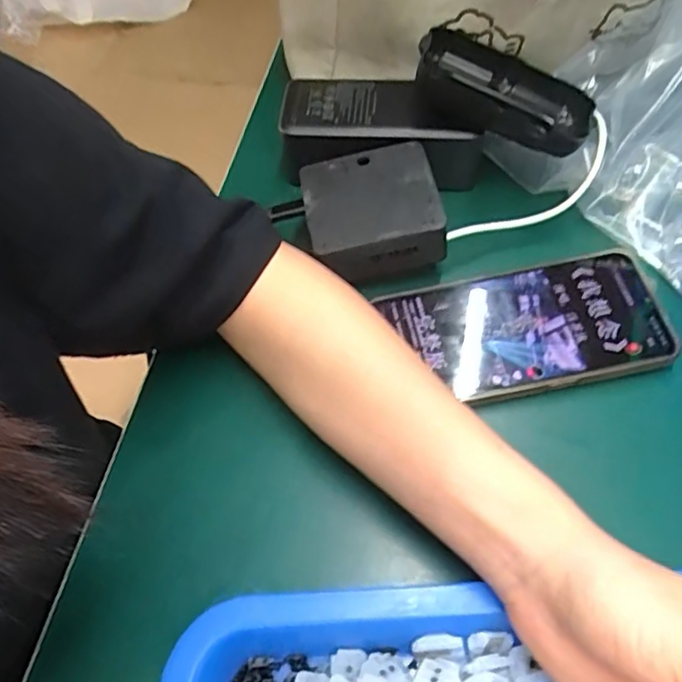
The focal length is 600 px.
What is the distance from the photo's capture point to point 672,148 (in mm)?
376

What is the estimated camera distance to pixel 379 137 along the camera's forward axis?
37.5 cm

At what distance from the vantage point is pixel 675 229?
373 millimetres

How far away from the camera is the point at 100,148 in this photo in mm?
250

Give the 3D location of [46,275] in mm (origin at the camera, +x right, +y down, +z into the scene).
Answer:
(-119, -27, 244)

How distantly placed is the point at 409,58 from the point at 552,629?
33.5 cm

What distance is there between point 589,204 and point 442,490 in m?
0.23

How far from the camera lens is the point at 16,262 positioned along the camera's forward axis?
23.4cm

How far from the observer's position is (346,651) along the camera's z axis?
0.27 m

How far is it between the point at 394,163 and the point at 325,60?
114 mm

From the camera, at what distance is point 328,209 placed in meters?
0.35

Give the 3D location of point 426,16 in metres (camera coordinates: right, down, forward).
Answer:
(0.051, -0.193, 0.359)

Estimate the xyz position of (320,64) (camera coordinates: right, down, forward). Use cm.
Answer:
(-1.4, -19.5, 42.7)

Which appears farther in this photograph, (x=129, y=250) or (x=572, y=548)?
(x=129, y=250)

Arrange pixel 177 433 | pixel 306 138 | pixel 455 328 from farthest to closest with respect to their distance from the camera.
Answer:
pixel 306 138, pixel 455 328, pixel 177 433

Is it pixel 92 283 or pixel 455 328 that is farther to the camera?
pixel 455 328

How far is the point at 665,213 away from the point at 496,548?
252 millimetres

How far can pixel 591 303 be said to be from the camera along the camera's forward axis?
0.34m

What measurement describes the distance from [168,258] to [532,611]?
0.679ft

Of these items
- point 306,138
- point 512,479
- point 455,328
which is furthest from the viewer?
point 306,138

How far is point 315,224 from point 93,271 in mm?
136

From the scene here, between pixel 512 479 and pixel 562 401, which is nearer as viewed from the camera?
pixel 512 479

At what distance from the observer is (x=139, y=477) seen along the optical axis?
30.4cm
